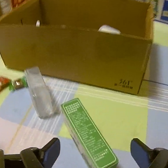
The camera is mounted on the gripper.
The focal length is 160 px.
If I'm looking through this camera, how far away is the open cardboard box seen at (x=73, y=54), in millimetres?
I'd say 287 millimetres.
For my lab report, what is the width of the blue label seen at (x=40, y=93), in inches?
Best guess: 1.4 inches.
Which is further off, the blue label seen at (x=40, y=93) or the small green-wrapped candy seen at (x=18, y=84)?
The small green-wrapped candy.
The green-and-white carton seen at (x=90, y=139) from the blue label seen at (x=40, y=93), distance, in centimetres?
approx 11.6 centimetres
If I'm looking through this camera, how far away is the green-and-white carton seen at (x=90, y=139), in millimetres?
Maybe 208 millimetres.
